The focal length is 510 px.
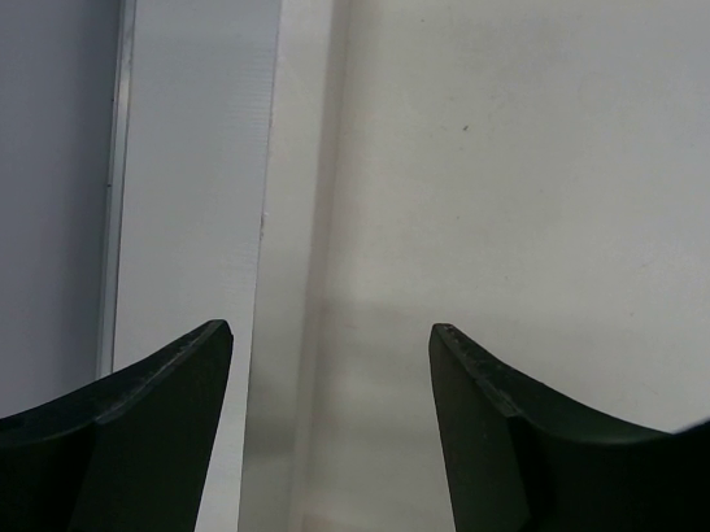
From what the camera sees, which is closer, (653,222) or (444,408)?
(444,408)

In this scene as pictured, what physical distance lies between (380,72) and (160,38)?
31.6 centimetres

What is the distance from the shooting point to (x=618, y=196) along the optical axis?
16.6cm

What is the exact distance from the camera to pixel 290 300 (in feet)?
0.467

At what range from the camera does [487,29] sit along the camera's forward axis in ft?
0.539

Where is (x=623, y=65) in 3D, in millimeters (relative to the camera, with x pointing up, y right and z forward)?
(64, 86, 163)

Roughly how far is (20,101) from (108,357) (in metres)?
0.214

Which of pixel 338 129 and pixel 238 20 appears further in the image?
pixel 238 20

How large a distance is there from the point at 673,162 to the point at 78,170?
0.415 meters

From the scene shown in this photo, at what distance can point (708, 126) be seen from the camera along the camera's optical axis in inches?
6.42

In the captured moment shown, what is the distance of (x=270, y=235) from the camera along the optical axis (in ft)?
0.462

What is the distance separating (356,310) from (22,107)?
1.029ft

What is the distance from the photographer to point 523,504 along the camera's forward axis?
69 mm

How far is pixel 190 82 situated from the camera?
409 mm

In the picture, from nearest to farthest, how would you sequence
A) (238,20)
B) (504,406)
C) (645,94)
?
(504,406), (645,94), (238,20)

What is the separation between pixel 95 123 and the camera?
0.423 metres

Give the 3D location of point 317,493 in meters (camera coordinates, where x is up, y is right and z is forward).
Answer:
(-0.079, -0.013, 0.173)

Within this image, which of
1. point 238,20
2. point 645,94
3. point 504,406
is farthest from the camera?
point 238,20

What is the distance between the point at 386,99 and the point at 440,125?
0.065 feet

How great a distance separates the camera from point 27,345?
383 mm

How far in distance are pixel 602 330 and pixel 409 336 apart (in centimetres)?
6.4

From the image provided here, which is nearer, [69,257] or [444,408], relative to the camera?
[444,408]

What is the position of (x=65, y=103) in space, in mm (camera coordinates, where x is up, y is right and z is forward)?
(126, -224, 387)
